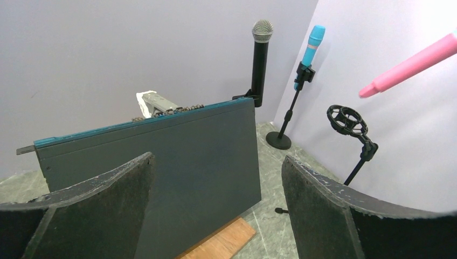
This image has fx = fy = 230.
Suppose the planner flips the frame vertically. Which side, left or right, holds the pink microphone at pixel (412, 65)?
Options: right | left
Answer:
right
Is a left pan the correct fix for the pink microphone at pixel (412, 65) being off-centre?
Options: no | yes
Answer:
no
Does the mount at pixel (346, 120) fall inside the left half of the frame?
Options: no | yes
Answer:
no
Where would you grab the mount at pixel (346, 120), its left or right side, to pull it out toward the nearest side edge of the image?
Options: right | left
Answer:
right
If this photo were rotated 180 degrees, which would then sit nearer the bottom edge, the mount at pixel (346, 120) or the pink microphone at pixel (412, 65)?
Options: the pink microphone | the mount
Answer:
the pink microphone
